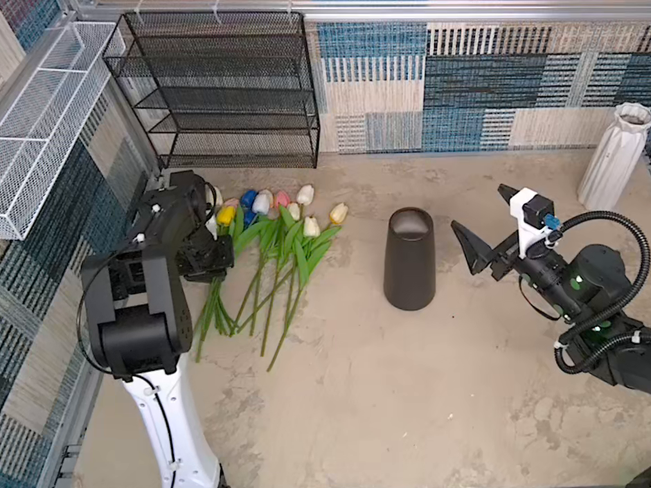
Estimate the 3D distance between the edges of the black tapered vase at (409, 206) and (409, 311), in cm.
22.3
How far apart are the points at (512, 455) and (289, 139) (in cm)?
80.6
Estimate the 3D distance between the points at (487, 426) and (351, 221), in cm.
47.8
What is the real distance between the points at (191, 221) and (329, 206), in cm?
39.8
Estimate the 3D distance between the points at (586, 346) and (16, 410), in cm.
82.8
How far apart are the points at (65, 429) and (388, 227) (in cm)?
65.5
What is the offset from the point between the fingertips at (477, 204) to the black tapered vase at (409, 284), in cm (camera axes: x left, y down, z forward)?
9.1, 14.7, 20.1
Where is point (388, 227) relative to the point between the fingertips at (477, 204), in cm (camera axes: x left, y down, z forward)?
13.0, 3.7, 7.8
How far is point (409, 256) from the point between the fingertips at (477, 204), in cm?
18.2
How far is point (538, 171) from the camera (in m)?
1.22
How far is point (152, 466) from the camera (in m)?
0.62
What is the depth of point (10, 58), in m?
0.81
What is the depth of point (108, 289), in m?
0.56
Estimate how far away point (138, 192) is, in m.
1.20
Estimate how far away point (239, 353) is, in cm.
93.1
